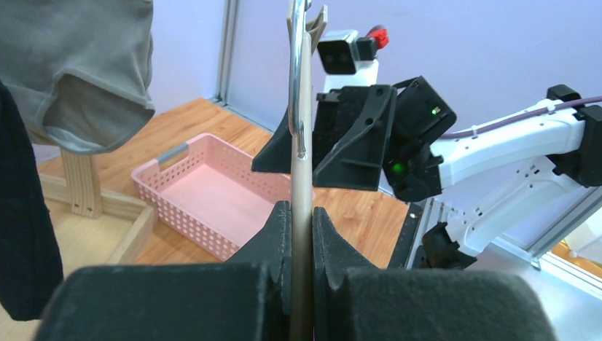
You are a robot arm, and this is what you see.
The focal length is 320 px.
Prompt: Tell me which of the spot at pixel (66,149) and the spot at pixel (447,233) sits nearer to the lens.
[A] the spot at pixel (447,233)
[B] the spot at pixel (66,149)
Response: B

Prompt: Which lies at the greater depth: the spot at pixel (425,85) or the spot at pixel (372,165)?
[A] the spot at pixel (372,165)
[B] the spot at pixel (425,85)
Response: B

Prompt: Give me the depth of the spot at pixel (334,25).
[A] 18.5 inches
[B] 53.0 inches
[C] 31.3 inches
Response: C

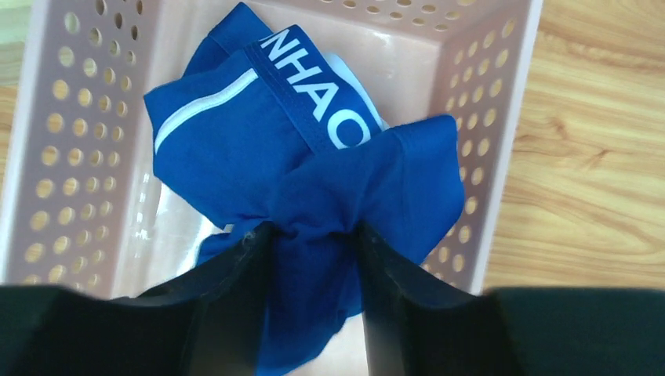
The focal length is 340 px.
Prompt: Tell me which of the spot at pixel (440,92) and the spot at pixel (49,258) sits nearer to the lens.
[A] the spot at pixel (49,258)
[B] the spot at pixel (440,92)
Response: A

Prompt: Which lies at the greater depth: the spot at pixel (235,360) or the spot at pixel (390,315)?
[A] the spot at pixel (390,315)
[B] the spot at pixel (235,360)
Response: B

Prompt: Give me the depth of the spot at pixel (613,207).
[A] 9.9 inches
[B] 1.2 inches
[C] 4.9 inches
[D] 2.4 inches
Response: A

